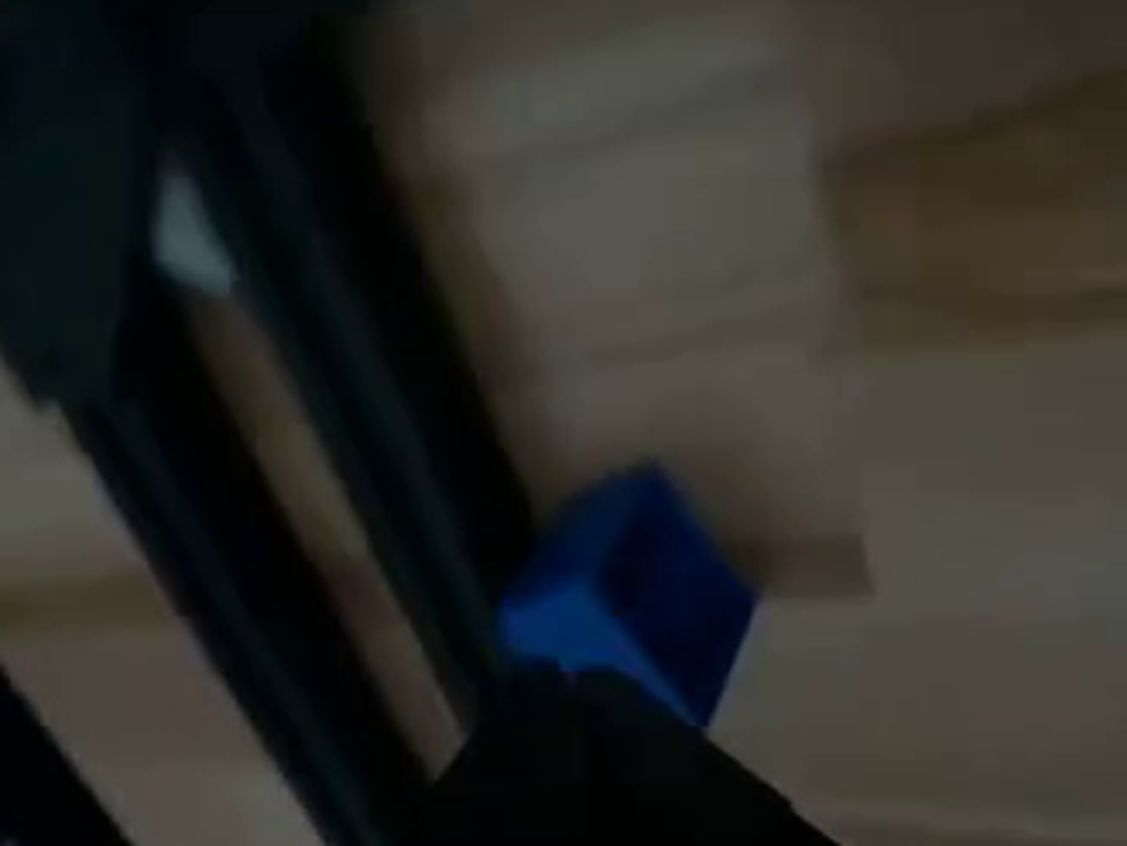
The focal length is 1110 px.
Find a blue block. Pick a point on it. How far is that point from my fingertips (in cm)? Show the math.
Where the fingertips would meet: pixel (586, 724), depth ~ 11.0 cm
Blue block: pixel (632, 594), depth ~ 16.3 cm
Ahead = object depth - fingertip depth = 16.3 - 11.0 = 5.3 cm
Right of the fingertips ~ 1.2 cm
Down from the fingertips ~ -1.0 cm
Total distance = sqrt(ahead**2 + right**2 + down**2) = sqrt(5.3**2 + 1.2**2 + (-1.0)**2) = 5.5 cm
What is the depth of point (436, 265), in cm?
17.3
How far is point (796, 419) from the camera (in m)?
0.163
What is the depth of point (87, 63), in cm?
15.1
